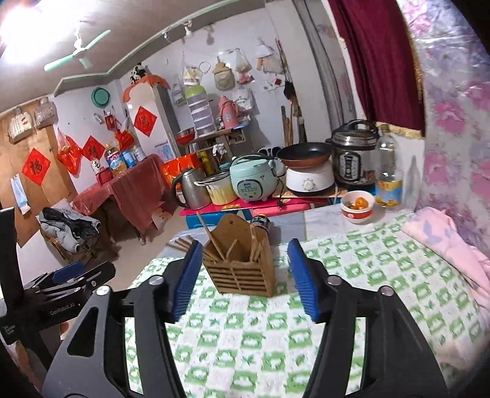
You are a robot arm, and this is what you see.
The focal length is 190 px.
Would the mint-green rice cooker at (254,178) go between two walls 40 cm apart? (Y/N)

Y

What's the distance from my viewpoint to the steel kettle at (196,197)? Use centimeters. Leave out the unit.

100.2

Which is further into the scene, the slatted wooden utensil holder at (233,274) or the mint-green rice cooker at (254,178)?

mint-green rice cooker

